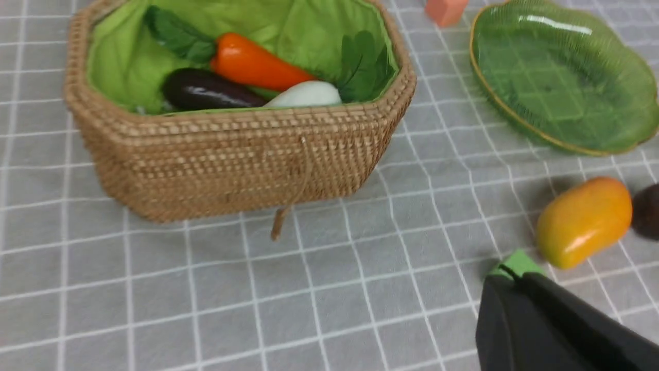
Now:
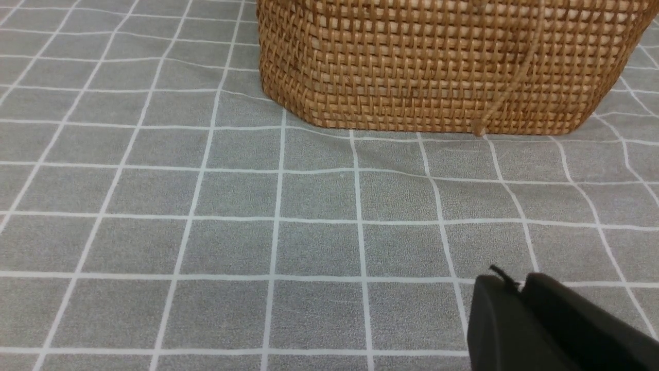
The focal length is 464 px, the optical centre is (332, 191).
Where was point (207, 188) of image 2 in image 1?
[71, 307]
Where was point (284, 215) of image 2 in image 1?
[136, 320]
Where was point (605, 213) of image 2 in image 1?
[368, 268]
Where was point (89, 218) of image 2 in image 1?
out of view
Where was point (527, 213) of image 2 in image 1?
[315, 281]
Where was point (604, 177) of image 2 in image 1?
[373, 234]
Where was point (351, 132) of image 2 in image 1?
[185, 222]
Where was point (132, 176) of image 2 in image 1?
[4, 308]
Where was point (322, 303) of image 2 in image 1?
out of view
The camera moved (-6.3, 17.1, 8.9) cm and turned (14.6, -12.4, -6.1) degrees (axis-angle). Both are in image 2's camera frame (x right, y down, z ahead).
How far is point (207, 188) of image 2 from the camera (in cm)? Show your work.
Same point in image 1: (71, 307)
Lens distortion: small
Corrected for the turn = (71, 307) rotated by (-14.6, 12.4, 6.1) degrees = (157, 401)
Disparity in y = 401 − 188 = 213 px
Pixels from centre = 401 − 191 = 210 px
Depth = (focal length × move down − pixels from centre × move ahead) / disparity = (464 × 17.1 − 210 × 8.9) / 213 = (7934.4 − 1869) / 213 = 6065.4 / 213 = 28.5 cm
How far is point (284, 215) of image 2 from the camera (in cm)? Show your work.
Same point in image 1: (136, 320)
Lens distortion: small
Corrected for the turn = (136, 320) rotated by (-14.6, 12.4, 6.1) degrees = (214, 427)
Disparity in y = 427 − 215 = 212 px
Pixels from centre = 427 − 191 = 236 px
Depth = (focal length × move down − pixels from centre × move ahead) / disparity = (464 × 17.1 − 236 × 8.9) / 212 = (7934.4 − 2100.4) / 212 = 5834 / 212 = 27.5 cm
